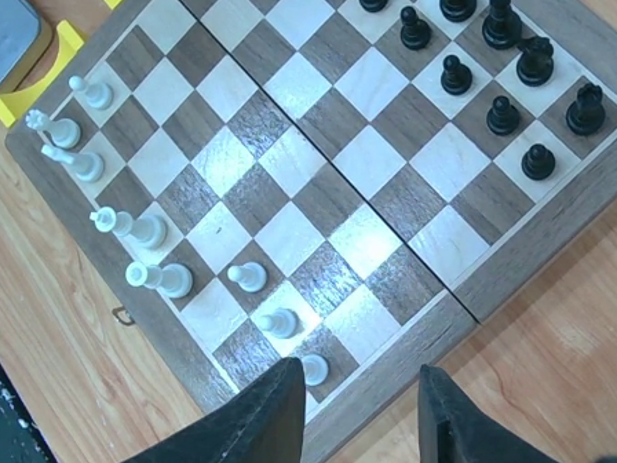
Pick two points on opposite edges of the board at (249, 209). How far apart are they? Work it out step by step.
Physical size ~ 23.6 cm
Edges: (133, 317), (449, 24)
Apparent size = sqrt((449 - 133)**2 + (317 - 24)**2) = 431 px
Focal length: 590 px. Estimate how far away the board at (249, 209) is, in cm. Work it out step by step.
Depth = focal length * physical size / apparent size = 590 * 23.6 / 431 = 32.3 cm
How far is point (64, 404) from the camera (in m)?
0.375
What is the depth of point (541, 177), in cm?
28.3
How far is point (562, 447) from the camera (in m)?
0.298
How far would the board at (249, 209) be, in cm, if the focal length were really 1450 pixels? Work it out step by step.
Depth = focal length * physical size / apparent size = 1450 * 23.6 / 431 = 79.4 cm
